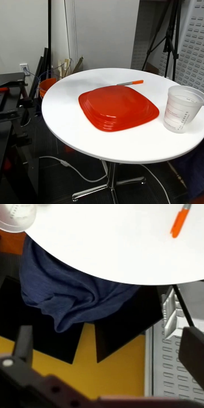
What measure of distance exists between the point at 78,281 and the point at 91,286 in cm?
4.6

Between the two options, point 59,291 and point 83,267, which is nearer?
point 83,267

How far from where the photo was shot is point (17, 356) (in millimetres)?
120

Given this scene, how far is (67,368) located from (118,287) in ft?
3.20

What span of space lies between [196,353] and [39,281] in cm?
65.4

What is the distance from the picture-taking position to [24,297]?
2.988 feet

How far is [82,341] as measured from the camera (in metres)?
1.75

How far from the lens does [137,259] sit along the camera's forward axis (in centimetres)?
61.1

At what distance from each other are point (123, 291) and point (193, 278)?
23.7cm

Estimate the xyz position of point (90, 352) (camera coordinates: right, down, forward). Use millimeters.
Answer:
(-75, 290, 1717)

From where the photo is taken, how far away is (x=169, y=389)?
51.71 inches

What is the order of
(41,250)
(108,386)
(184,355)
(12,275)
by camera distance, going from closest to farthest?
(184,355), (41,250), (108,386), (12,275)

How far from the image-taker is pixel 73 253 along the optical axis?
0.61m

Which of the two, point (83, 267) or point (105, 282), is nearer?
point (83, 267)

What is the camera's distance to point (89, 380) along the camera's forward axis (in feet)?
5.31

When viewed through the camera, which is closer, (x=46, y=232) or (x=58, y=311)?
(x=46, y=232)

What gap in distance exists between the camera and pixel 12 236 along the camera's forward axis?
1.54 m

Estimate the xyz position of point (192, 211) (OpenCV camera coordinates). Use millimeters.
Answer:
(156, -166, 520)

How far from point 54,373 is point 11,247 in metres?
0.80

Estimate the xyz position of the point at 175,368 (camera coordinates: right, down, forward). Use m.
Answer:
(0.330, 0.288, 1.357)

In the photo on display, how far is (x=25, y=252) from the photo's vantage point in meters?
0.74

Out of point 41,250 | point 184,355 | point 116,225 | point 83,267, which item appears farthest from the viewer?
point 41,250

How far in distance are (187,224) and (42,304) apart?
48.3cm
